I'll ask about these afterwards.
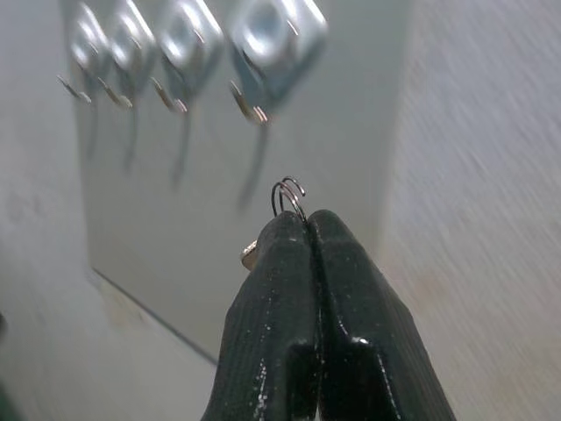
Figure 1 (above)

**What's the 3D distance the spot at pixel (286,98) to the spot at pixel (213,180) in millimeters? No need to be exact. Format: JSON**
{"estimate_mm": 64}

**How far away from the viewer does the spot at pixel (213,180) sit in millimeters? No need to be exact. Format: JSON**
{"estimate_mm": 190}

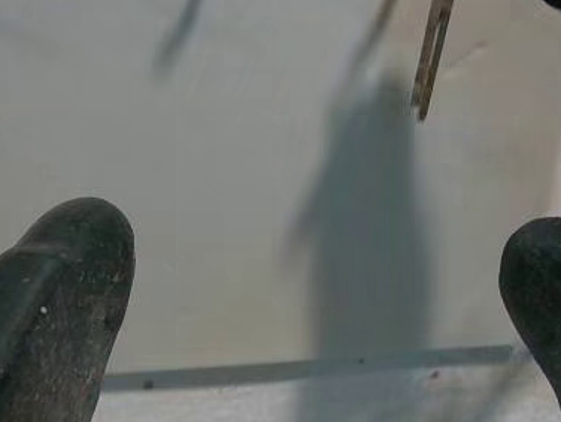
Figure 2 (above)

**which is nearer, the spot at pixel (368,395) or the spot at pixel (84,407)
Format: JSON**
{"estimate": "spot at pixel (84,407)"}

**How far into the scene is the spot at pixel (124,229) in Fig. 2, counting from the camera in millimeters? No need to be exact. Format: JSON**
{"estimate_mm": 97}

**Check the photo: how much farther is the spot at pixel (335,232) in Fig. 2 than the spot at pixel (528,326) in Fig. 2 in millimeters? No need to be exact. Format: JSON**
{"estimate_mm": 125}

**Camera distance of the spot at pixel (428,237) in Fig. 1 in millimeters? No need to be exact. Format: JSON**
{"estimate_mm": 127}

